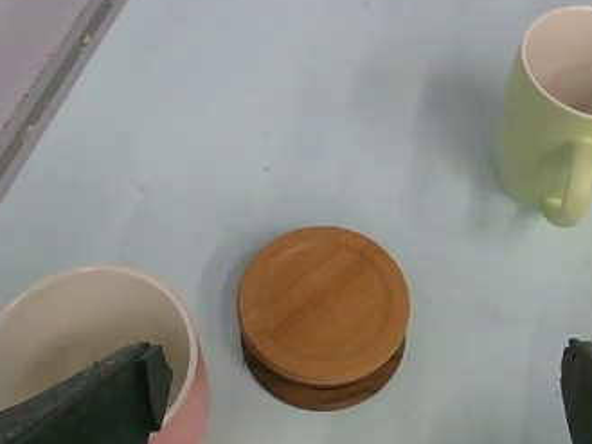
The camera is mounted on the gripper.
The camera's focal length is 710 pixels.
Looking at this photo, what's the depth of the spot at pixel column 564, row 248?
41.6 cm

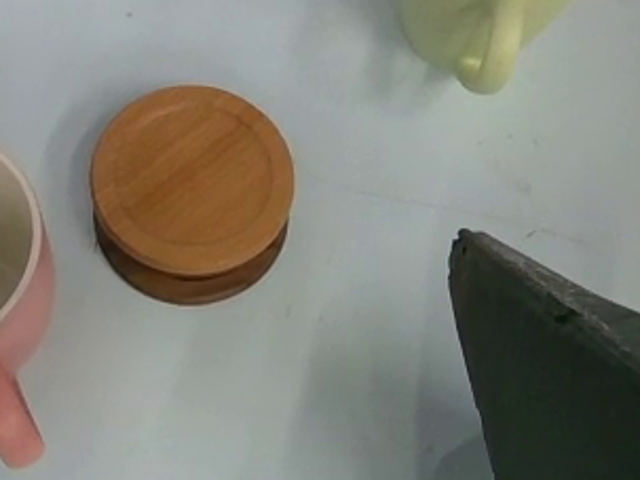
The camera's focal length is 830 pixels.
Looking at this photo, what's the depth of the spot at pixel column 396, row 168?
41.3 cm

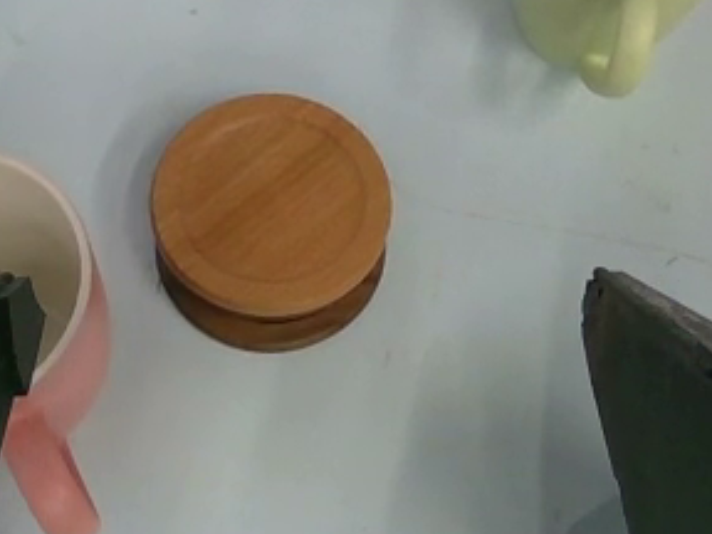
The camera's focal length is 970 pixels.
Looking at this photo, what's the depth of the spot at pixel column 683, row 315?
12.5 cm

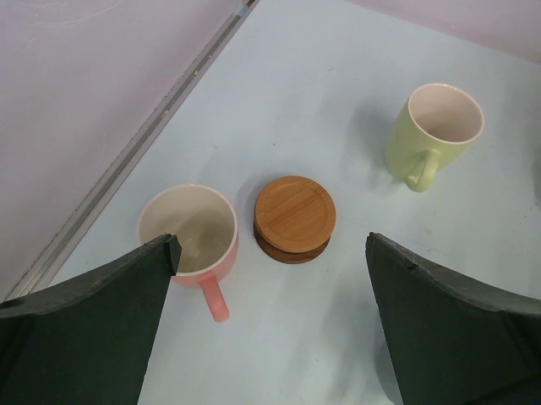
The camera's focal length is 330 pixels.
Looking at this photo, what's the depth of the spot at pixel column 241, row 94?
46.9 cm

